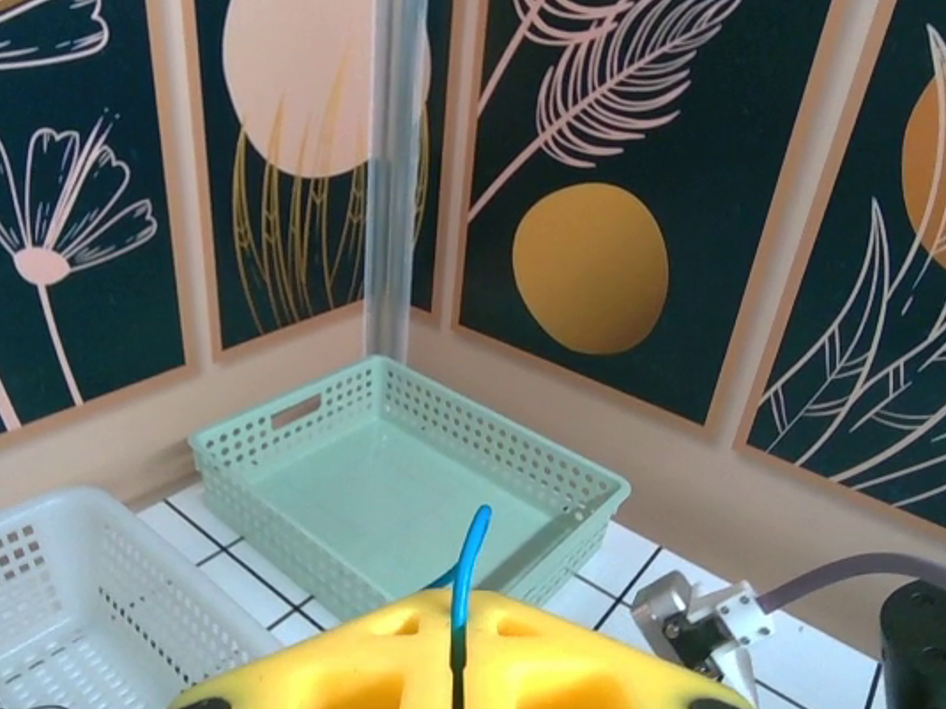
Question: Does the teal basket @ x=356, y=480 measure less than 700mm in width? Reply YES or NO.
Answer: YES

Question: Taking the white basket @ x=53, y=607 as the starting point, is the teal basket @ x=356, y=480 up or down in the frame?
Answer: Up

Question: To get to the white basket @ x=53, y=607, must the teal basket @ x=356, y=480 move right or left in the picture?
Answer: Left

